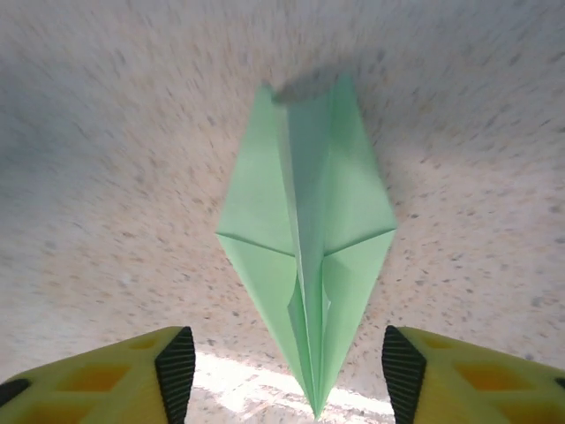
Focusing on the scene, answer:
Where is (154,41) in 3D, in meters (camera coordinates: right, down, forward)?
(-0.086, -0.116, 0.227)

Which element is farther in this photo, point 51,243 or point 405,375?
point 51,243

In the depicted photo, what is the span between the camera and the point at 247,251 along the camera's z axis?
22.0 cm

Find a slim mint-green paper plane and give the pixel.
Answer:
(305, 229)

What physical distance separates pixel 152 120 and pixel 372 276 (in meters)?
0.173

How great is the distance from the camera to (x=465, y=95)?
0.194m

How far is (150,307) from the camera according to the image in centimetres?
23.4

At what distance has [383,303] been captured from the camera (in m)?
0.206

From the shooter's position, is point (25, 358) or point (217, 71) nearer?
point (217, 71)

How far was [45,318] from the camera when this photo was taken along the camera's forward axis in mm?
250

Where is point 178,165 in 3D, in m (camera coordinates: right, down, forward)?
(-0.069, -0.033, 0.227)

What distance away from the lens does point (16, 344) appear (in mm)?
255

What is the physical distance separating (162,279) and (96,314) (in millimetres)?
58

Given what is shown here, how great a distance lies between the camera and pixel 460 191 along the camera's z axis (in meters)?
0.196

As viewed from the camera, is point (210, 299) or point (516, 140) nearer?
point (516, 140)

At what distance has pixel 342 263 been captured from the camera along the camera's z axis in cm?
19.5

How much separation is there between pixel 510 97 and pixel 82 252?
0.288 meters

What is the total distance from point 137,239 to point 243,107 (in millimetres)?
114
